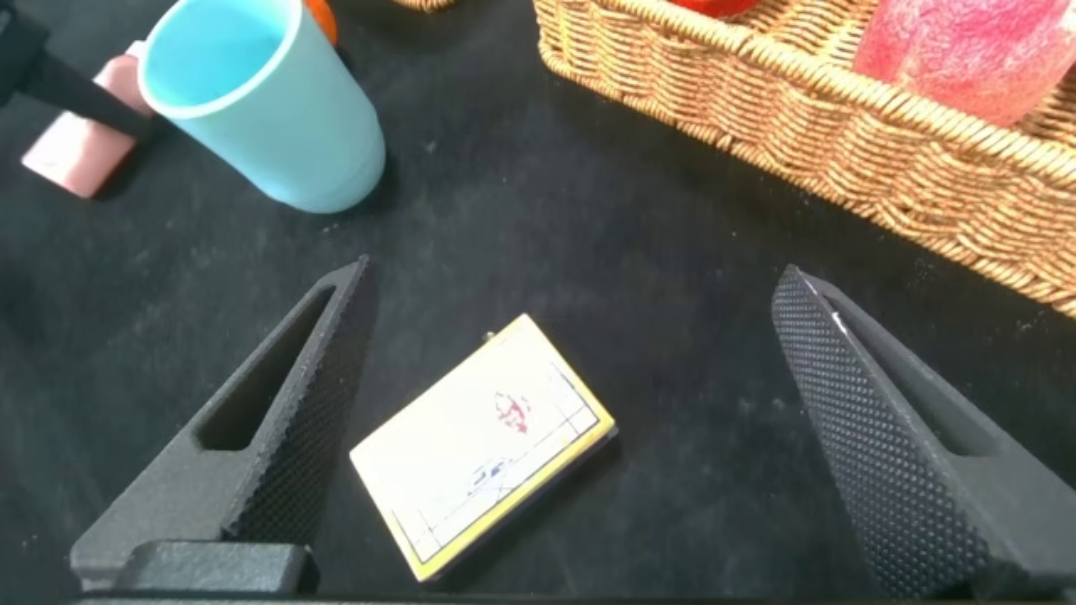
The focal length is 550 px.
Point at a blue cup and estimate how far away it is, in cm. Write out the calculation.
Position in the image: (305, 152)
Opposite edges: (225, 159), (322, 30)
Span in the image = sqrt((322 - 225)**2 + (159 - 30)**2) = 161 px
Real span ~ 7.2 cm
Depth = focal length * real span / span in the image = 550 * 7.2 / 161 = 24.6 cm
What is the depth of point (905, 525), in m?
0.078
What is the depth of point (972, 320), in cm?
21.1
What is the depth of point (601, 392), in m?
0.234
